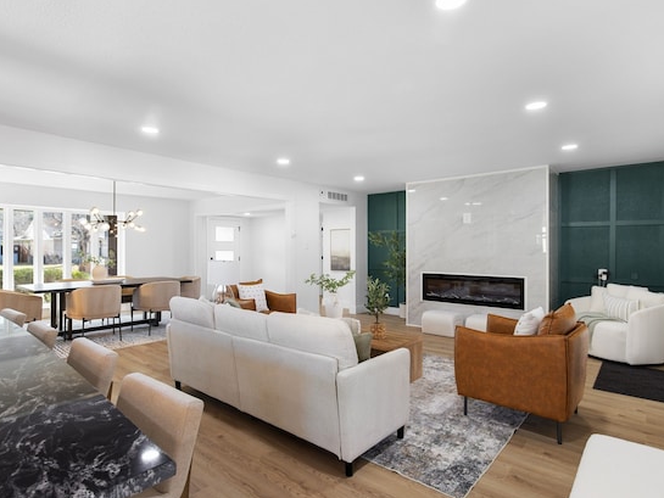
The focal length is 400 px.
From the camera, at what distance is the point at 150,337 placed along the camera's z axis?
5999 millimetres

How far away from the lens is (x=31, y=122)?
3628 mm

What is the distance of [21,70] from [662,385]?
613 centimetres

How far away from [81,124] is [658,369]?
665cm

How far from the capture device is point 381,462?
2.59 m

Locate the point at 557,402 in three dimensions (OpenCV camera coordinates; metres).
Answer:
(1.54, 1.05, 2.81)

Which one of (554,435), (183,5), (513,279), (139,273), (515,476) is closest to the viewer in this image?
(183,5)

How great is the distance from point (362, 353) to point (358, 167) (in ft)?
12.0

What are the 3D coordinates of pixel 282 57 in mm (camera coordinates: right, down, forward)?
(-314, -1195, 2479)

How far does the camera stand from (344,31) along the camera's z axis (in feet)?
7.14

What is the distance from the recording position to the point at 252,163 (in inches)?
218

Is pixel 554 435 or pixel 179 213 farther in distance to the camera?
pixel 179 213

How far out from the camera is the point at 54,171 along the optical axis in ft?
13.6

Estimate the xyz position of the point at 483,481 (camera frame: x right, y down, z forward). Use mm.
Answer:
(891, 1375, 2408)

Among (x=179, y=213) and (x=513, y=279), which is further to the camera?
(x=179, y=213)

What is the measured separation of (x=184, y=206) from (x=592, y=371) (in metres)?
8.67

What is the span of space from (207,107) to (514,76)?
237cm

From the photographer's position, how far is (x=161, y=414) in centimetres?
118

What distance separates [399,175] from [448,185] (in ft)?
2.81

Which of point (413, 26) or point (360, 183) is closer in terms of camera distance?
point (413, 26)

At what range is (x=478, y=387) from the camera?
315cm

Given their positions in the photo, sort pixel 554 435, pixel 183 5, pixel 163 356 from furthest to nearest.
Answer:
pixel 163 356 → pixel 554 435 → pixel 183 5

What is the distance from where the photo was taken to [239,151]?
4861mm
